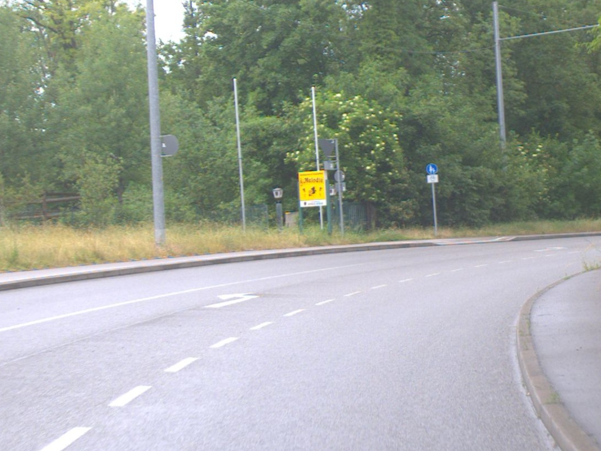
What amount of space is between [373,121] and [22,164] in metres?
22.3

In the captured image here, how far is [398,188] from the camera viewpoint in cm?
7680

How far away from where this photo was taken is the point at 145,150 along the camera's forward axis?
62.9 metres

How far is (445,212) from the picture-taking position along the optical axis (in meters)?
79.5

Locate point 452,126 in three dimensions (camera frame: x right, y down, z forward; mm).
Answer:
(6263, -4025, 79399)

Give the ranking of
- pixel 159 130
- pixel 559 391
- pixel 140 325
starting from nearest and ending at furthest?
1. pixel 559 391
2. pixel 140 325
3. pixel 159 130

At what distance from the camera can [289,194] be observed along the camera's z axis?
78.5 metres

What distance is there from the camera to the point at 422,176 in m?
77.1

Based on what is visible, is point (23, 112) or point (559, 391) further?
point (23, 112)

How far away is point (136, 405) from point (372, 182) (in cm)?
6216

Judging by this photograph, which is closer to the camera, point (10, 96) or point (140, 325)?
point (140, 325)

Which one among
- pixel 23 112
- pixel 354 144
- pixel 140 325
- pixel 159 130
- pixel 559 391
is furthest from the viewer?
pixel 354 144

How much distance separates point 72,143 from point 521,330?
35.8m

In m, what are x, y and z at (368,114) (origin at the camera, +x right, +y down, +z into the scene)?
(2.66, -4.31, 75.42)

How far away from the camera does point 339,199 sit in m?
66.5

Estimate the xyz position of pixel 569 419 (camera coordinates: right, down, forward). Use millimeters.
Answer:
(1802, 1292, 12932)

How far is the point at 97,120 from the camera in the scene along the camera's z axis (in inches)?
2303

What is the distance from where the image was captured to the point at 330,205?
76.9 meters

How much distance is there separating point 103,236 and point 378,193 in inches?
1098

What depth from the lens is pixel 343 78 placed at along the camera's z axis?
78.6m

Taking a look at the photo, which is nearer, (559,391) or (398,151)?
(559,391)

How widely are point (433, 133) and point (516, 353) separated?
5931cm

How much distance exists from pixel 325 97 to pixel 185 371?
195 feet
